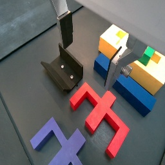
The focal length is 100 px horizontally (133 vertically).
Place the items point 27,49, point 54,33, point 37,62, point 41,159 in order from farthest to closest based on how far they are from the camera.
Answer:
point 54,33 → point 27,49 → point 37,62 → point 41,159

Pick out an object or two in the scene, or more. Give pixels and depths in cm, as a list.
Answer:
- board [155, 74]: 29.7 cm
- dark floor [26, 97]: 32.1 cm

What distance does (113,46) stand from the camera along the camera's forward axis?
35.0 centimetres

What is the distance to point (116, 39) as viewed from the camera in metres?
0.365

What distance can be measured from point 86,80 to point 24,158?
0.775 ft

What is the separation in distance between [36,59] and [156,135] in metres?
0.436

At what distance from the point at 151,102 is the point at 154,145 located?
3.29 inches

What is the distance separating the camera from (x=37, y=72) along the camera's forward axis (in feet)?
1.196

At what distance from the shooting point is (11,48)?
1.326 ft

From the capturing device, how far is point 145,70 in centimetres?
30.4

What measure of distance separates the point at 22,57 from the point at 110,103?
35.5 centimetres

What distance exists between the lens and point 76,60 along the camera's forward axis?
32.5 cm

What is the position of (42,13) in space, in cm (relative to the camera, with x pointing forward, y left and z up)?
(45.8, 17.4, 23.9)

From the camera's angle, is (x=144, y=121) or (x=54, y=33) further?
(x=54, y=33)

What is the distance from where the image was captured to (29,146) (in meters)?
0.260

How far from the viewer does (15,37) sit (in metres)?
0.415

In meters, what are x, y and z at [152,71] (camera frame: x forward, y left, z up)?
(0.302, -0.218, 0.025)

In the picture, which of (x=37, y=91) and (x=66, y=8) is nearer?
(x=66, y=8)
